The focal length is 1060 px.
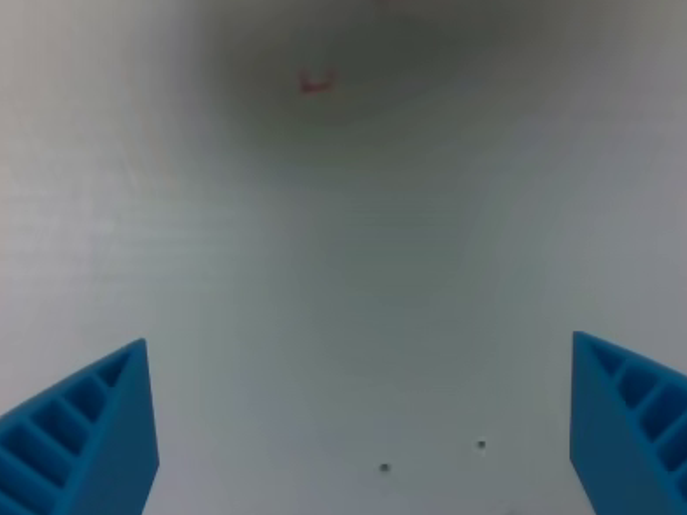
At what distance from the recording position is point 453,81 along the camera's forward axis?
335 millimetres

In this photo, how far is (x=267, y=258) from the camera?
0.36 m

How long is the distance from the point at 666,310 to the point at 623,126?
0.227 feet

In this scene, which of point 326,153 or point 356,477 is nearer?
point 326,153

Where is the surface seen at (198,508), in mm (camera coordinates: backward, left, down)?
(-395, 54, 94)

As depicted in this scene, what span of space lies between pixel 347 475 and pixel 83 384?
0.27 m

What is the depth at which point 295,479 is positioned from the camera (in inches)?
15.38

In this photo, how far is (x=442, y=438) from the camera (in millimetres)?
385

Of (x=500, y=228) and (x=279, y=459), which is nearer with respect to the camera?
(x=500, y=228)

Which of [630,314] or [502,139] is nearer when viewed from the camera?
[502,139]

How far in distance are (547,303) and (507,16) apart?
0.325 feet

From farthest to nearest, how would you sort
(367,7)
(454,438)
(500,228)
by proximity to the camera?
(454,438), (500,228), (367,7)

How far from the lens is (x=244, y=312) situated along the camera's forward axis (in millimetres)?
364

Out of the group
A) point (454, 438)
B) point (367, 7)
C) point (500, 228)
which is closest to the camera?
point (367, 7)

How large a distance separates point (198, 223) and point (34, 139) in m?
0.06

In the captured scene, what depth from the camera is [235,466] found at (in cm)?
38.8

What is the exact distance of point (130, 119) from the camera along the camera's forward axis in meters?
0.34

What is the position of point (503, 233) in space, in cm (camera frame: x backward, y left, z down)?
(-35.5, -5.4, -0.8)

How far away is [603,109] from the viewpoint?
0.34 m

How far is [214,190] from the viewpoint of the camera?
34.7 centimetres

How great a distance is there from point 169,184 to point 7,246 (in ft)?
0.19

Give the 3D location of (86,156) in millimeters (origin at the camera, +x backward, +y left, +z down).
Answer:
(-342, 82, -32)

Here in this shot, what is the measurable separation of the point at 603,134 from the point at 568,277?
5.1 centimetres
